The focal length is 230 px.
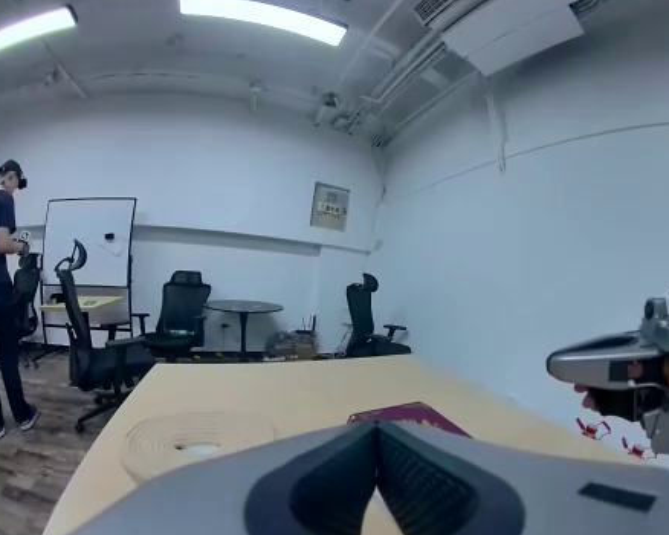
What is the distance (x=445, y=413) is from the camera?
450 mm

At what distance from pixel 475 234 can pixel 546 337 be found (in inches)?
36.23

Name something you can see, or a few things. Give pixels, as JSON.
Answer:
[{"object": "book", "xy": [410, 418]}]

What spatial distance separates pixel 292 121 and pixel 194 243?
1824 mm

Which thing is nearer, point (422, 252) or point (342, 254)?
point (422, 252)

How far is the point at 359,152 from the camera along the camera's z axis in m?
2.974

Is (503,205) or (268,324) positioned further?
(268,324)

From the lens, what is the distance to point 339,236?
2885mm

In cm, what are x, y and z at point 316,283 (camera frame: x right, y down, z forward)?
(-21.8, 19.4, 283.4)

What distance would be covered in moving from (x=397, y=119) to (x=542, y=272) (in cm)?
247.7

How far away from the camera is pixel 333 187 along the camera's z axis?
9.394ft

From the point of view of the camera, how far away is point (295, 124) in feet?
8.850

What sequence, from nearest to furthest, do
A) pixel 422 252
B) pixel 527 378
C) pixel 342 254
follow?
1. pixel 527 378
2. pixel 422 252
3. pixel 342 254

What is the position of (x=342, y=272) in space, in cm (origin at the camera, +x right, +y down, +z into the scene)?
(10.5, 6.6, 293.1)

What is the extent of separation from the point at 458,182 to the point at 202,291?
266.0 cm

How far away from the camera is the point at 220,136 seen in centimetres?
242.8

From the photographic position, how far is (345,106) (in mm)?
2497

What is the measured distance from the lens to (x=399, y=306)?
2.381m
